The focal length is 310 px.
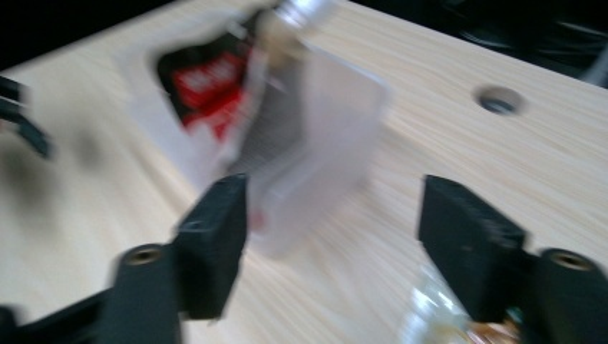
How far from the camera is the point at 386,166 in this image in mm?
295

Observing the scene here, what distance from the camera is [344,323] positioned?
0.21 m

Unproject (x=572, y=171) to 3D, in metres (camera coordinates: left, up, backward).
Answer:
(-0.237, 0.000, -0.272)

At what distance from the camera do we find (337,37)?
17.75 inches

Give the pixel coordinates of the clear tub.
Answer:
[323,144]

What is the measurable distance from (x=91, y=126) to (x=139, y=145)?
85 millimetres

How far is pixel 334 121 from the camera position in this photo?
0.29 metres

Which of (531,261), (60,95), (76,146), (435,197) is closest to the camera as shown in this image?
(531,261)

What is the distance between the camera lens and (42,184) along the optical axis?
0.32 m

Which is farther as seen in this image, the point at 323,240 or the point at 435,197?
the point at 323,240

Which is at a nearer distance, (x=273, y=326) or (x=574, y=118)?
(x=273, y=326)

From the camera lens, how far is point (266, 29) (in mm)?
193

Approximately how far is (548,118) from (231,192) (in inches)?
14.07

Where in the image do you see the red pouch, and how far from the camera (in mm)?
[204,89], 212 mm

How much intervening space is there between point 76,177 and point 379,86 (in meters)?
0.32

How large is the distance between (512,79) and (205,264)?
410mm

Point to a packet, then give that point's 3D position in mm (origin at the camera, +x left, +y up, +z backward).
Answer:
(436, 323), at (-89, -101, -207)

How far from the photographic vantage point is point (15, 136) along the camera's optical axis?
0.38 meters

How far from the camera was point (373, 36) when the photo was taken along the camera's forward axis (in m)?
0.44

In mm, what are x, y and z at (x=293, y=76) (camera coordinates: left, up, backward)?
(7, 66, -217)
